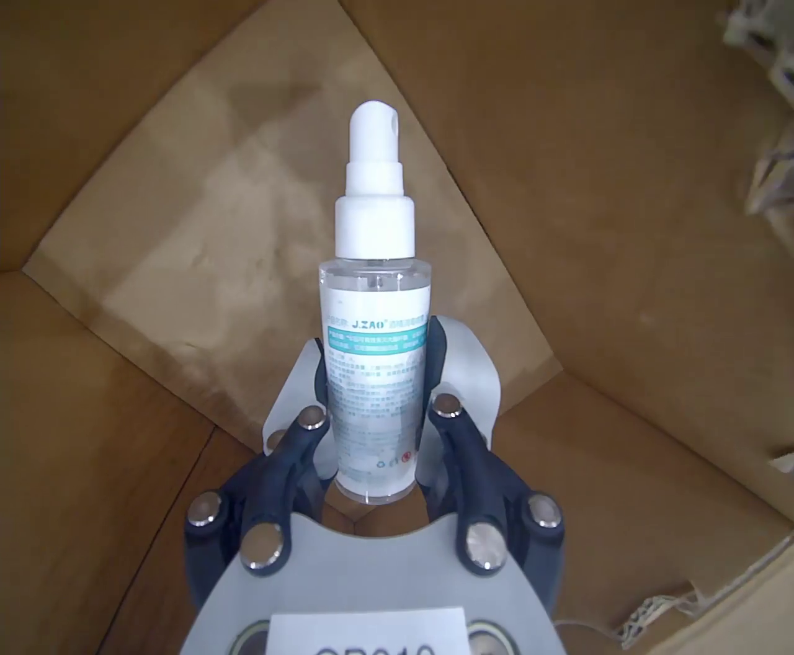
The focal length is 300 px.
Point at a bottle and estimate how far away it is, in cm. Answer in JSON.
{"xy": [373, 289], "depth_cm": 9.1}
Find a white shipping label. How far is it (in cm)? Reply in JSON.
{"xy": [373, 335], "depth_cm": 9.5}
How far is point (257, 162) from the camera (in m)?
0.154
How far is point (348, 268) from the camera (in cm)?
9.4
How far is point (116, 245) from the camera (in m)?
0.155
